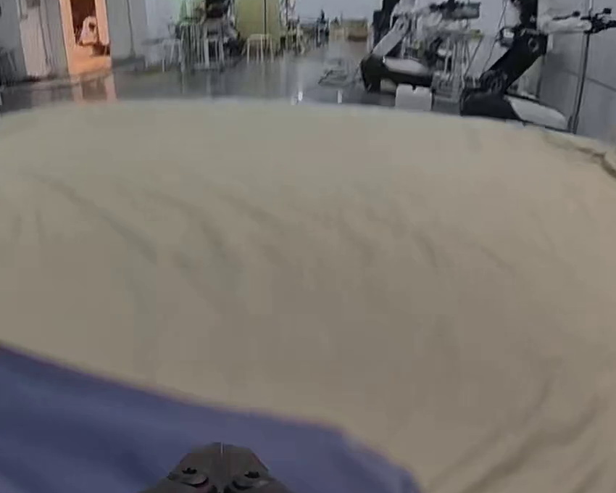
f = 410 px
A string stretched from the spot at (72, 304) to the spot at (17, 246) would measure 133 millimetres.
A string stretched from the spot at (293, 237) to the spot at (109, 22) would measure 7218 millimetres.
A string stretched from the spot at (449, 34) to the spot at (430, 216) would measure 3760 millimetres.
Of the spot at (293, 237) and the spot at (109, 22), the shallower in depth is the spot at (293, 237).
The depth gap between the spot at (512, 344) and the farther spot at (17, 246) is 59 millimetres.
